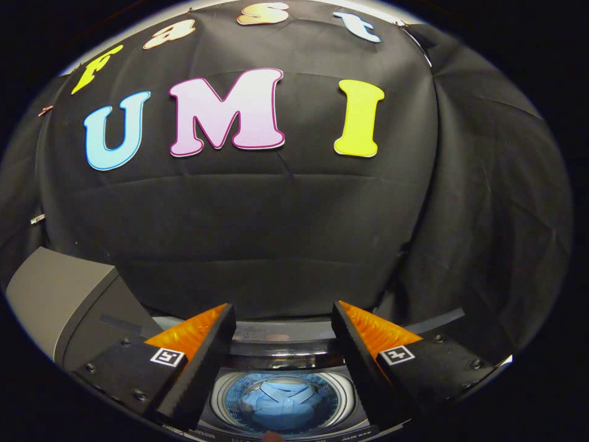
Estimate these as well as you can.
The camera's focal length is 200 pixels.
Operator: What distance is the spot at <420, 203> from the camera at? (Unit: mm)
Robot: 608 millimeters
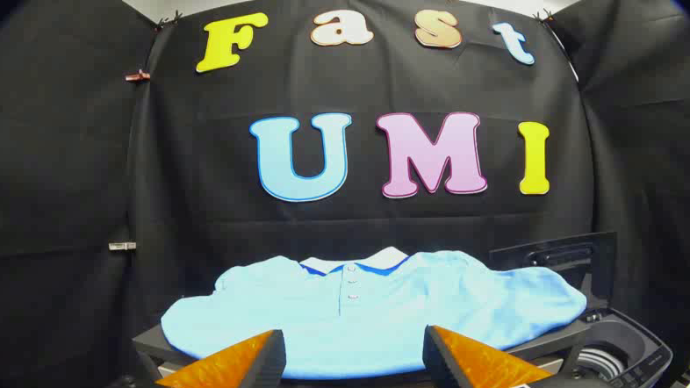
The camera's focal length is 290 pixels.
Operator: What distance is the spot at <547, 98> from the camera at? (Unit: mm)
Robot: 901 millimeters
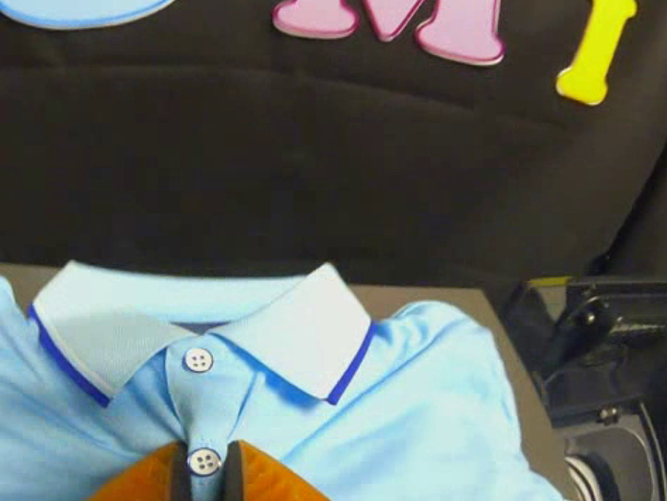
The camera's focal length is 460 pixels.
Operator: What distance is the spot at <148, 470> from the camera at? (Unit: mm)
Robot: 112 millimeters
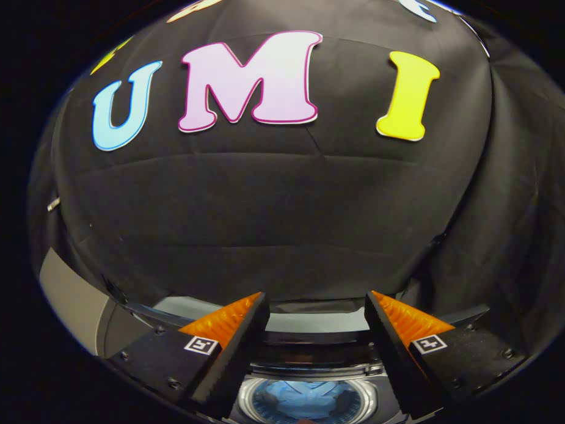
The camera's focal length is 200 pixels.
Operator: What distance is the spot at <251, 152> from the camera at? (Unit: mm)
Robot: 489 millimeters
